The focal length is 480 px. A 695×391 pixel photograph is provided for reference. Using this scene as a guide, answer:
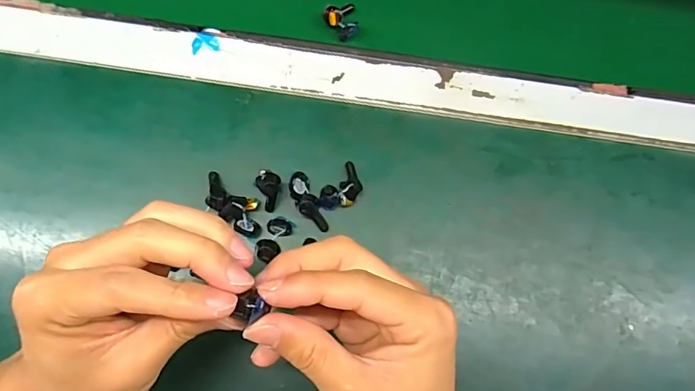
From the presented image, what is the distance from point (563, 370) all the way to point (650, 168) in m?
0.169

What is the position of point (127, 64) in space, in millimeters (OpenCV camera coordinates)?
(-172, -102, 373)

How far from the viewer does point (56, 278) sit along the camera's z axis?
195 millimetres

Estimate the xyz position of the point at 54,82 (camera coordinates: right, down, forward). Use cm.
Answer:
(-22.4, -8.6, 36.5)

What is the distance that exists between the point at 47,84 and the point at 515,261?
0.376 m

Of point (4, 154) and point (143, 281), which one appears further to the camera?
point (4, 154)

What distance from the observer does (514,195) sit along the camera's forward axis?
0.359 m

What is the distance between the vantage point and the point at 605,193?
0.363 meters

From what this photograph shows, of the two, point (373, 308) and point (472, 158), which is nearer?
point (373, 308)

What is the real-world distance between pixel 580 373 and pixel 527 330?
0.046 m

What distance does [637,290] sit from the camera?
34.8 cm

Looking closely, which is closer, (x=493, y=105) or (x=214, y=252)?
(x=214, y=252)

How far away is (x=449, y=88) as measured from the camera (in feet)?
1.246

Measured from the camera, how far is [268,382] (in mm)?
320

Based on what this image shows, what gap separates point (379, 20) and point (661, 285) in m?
0.343

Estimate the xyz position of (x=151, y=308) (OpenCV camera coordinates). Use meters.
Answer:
(-0.078, 0.045, 0.190)

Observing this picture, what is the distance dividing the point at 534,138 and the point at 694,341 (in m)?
0.183

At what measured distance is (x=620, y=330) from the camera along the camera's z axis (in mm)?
340

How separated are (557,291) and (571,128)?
12.9 cm

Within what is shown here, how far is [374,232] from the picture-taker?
0.353 meters

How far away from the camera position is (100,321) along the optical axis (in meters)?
0.215
